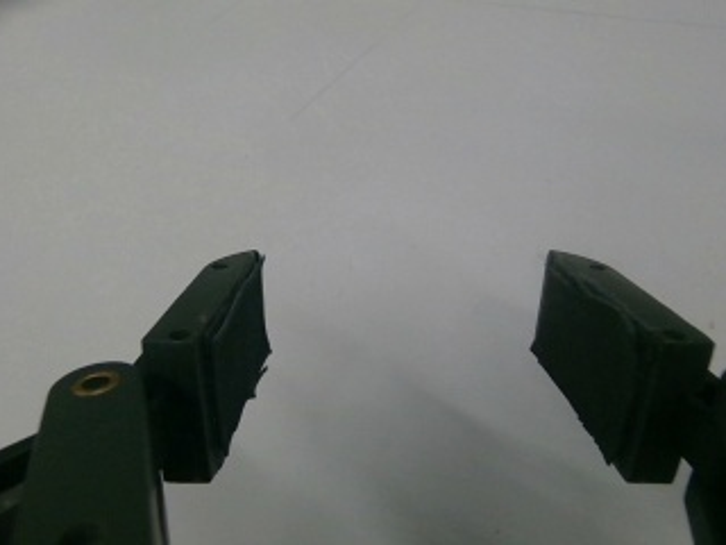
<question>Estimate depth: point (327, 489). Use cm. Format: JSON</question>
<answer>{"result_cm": 11.7}</answer>
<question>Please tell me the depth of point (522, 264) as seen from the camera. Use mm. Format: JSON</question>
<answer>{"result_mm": 152}</answer>
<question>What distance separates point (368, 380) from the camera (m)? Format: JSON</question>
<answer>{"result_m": 0.134}</answer>
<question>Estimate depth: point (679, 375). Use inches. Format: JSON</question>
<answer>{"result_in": 2.7}</answer>
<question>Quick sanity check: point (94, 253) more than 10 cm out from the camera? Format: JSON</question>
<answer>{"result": true}</answer>
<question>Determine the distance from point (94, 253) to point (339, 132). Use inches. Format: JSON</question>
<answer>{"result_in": 4.2}</answer>
